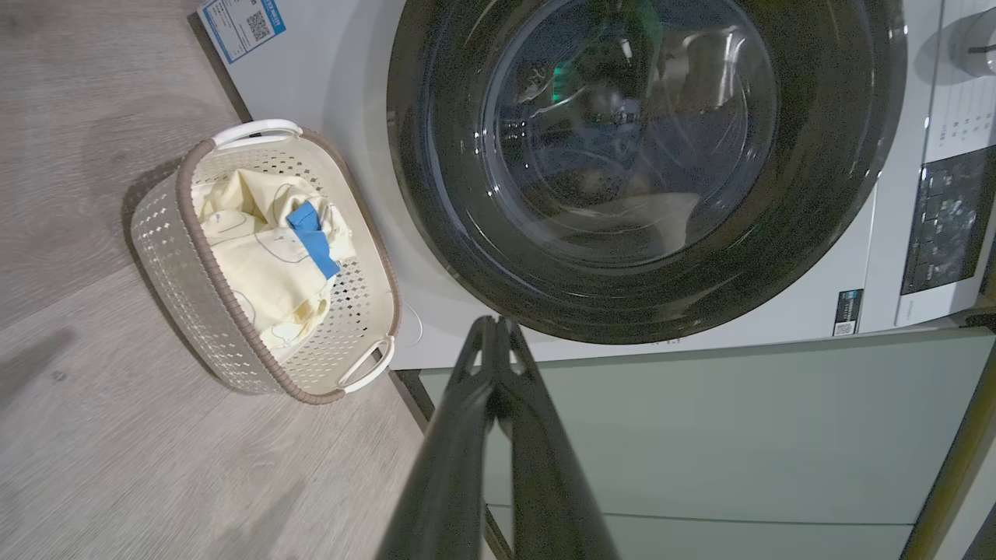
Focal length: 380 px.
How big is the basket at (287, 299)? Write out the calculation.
Physical span ≈ 28.8 cm
Edges: (205, 140), (339, 398)
Span in pixels = √((339 − 205)² + (398 − 140)²) = 291 px
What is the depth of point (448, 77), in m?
0.393
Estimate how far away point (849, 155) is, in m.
0.324
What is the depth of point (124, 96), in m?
0.401
